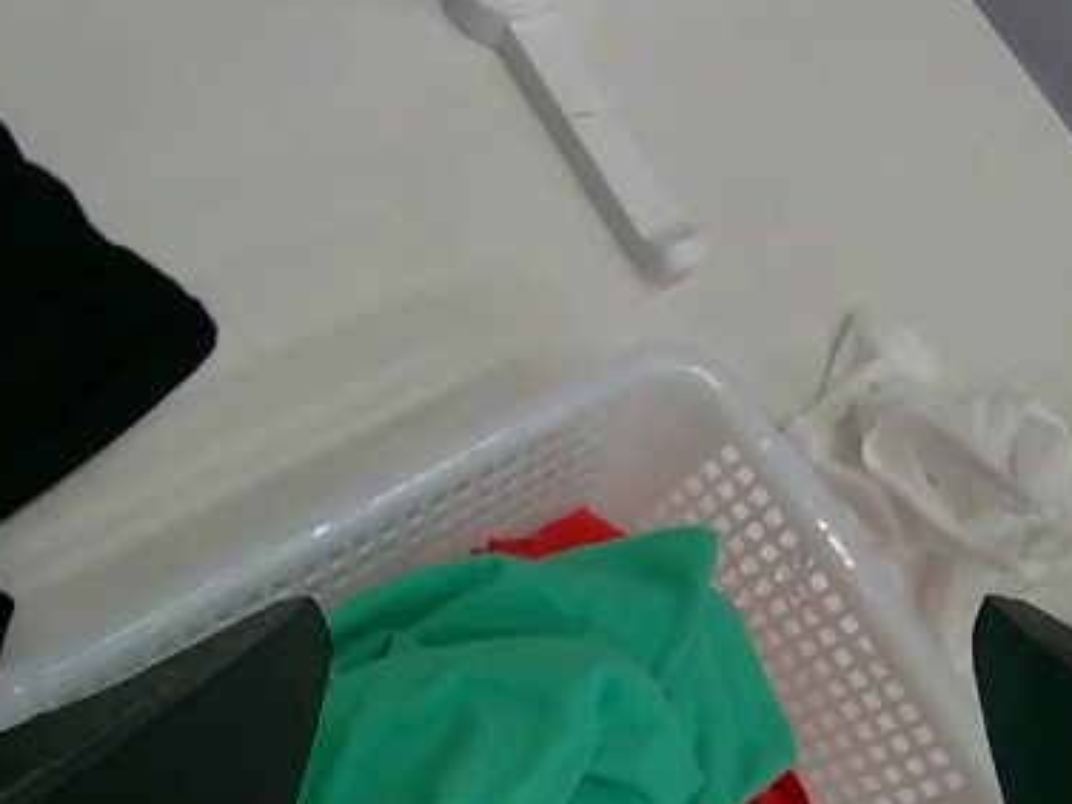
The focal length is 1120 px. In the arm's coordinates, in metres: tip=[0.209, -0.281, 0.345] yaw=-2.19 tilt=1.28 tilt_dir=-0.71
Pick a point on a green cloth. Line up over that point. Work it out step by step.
Green cloth: at (543, 731)
Going straight down, the gripper lands at: (457, 785)
Error right in the image ≈ 0.024 m
Error up in the image ≈ 0.017 m
Image right, in the arm's axes = (cos(yaw), sin(yaw)) = (cos(-2.19), sin(-2.19)) = (-0.580, -0.814)
Image up, in the arm's axes = (-sin(yaw), cos(yaw)) = (0.814, -0.580)
Move = error right * image right + error up * image up = 0.024 * (-0.580, -0.814) + 0.017 * (0.814, -0.580) = (0.000, -0.029) m
Goal = tip + move = (0.209, -0.281) + (0.000, -0.029) = (0.209, -0.310) m
Length of the move = sqrt(0.000^2 + (-0.029)^2) = 0.029 m
Already lined up (within 0.02 m)? 0.029 >= 0.02, so no
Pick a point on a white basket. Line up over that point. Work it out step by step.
White basket: at (662, 443)
Going straight down, the gripper lands at: (457, 785)
Error right in the image ≈ 0.085 m
Error up in the image ≈ 0.151 m
Image right, in the arm's axes = (cos(yaw), sin(yaw)) = (cos(-2.19), sin(-2.19)) = (-0.580, -0.814)
Image up, in the arm's axes = (-sin(yaw), cos(yaw)) = (0.814, -0.580)
Move = error right * image right + error up * image up = 0.085 * (-0.580, -0.814) + 0.151 * (0.814, -0.580) = (0.074, -0.157) m
Goal = tip + move = (0.209, -0.281) + (0.074, -0.157) = (0.283, -0.438) m
Length of the move = sqrt(0.074^2 + (-0.157)^2) = 0.174 m
Already lined up (within 0.02 m)? 0.174 >= 0.02, so no
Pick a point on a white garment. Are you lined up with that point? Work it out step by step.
White garment: at (967, 486)
Going straight down, the gripper lands at: (457, 785)
Error right in the image ≈ 0.234 m
Error up in the image ≈ 0.152 m
Image right, in the arm's axes = (cos(yaw), sin(yaw)) = (cos(-2.19), sin(-2.19)) = (-0.580, -0.814)
Image up, in the arm's axes = (-sin(yaw), cos(yaw)) = (0.814, -0.580)
Move = error right * image right + error up * image up = 0.234 * (-0.580, -0.814) + 0.152 * (0.814, -0.580) = (-0.012, -0.279) m
Goal = tip + move = (0.209, -0.281) + (-0.012, -0.279) = (0.197, -0.560) m
Length of the move = sqrt((-0.012)^2 + (-0.279)^2) = 0.279 m
Lined up (within 0.02 m)? 0.279 >= 0.02, so no
